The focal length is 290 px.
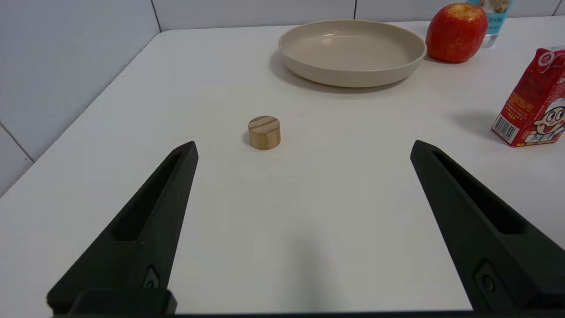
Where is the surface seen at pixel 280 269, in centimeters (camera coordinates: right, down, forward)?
(-0.4, 7.0, 18.7)

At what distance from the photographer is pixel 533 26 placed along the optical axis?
53.3 centimetres

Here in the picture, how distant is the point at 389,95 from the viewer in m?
0.354

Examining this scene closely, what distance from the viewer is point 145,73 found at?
0.429 meters

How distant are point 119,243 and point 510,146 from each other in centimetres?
32.9

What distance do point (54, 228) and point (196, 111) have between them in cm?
18.0

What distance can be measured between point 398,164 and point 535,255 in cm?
19.6

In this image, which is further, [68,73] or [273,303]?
[68,73]

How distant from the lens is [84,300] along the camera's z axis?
0.186ft

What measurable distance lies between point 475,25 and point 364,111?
22.2 centimetres

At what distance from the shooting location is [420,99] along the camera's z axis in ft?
1.128

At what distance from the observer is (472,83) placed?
1.217 feet

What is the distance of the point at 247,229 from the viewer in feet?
0.694

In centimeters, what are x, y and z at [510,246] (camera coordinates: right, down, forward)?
(5.5, 2.1, 7.0)

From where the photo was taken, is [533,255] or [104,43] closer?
[533,255]

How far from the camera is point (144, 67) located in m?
0.447

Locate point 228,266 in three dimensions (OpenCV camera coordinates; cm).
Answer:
(-3.9, 6.9, 19.0)

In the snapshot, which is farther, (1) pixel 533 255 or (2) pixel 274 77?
(2) pixel 274 77

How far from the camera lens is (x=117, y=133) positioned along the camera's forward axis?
312 millimetres

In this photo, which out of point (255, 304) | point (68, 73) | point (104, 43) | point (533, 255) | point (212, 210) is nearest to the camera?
point (533, 255)

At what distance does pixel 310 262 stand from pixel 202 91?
27.8cm

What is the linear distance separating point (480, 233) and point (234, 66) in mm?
416

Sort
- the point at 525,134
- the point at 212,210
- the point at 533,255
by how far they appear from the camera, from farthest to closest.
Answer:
the point at 525,134, the point at 212,210, the point at 533,255
